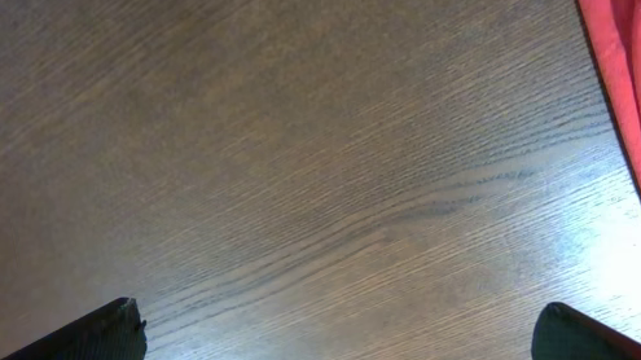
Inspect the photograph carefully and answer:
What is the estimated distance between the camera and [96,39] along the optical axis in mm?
269

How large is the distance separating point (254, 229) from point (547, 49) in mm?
212

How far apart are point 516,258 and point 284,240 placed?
0.15m

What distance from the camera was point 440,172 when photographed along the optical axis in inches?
10.14

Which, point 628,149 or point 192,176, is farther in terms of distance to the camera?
point 192,176

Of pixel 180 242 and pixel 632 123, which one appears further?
pixel 180 242

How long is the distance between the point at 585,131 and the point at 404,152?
0.345ft

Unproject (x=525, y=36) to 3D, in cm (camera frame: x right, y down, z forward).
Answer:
(11.5, -8.0, 22.7)

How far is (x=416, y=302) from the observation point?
286 millimetres

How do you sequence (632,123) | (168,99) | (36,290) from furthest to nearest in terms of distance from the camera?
(36,290) > (168,99) > (632,123)

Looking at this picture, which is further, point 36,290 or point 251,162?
point 36,290

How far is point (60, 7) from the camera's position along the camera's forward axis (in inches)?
10.51

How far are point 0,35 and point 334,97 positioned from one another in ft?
0.74

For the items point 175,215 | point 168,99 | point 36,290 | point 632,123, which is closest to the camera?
point 632,123

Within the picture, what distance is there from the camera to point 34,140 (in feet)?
0.98

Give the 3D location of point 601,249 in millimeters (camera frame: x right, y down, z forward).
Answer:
(176, 43, 255)

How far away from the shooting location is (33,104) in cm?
29.1

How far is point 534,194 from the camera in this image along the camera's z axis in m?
0.25

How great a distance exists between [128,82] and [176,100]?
3.4 cm

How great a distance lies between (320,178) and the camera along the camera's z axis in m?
0.27

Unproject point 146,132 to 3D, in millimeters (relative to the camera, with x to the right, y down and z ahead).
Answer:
(-115, -31, 282)

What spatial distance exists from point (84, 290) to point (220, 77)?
0.20 m

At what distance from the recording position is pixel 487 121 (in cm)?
24.4
